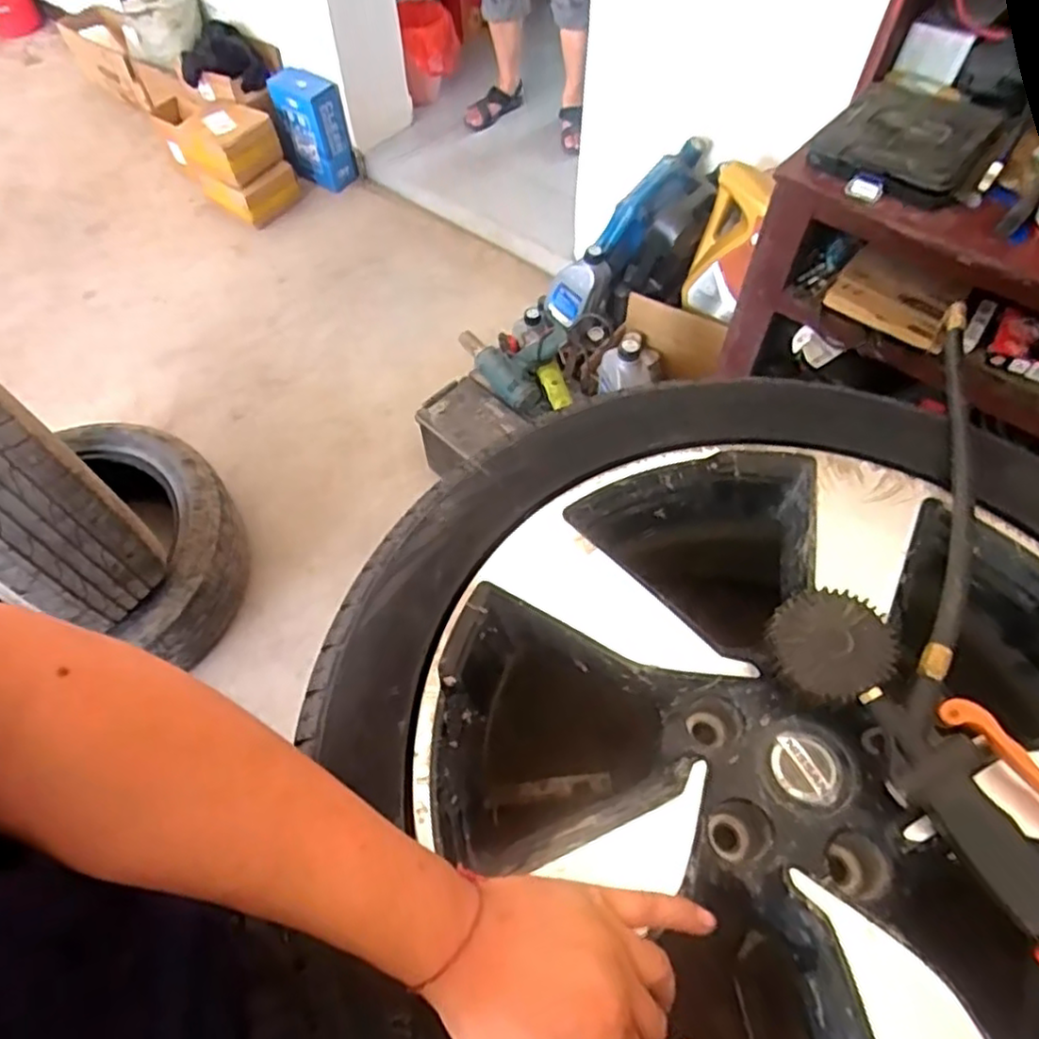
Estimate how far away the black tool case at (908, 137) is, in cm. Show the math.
Opposite edges: (831, 120), (985, 169)
Physical size ≈ 22.1 cm
Apparent size = √((985 − 831)² + (169 − 120)²) = 162 px
Focal length ≈ 680 px
Depth = focal length × physical size ÷ apparent size = 680 × 22.1 ÷ 162 = 92.8 cm
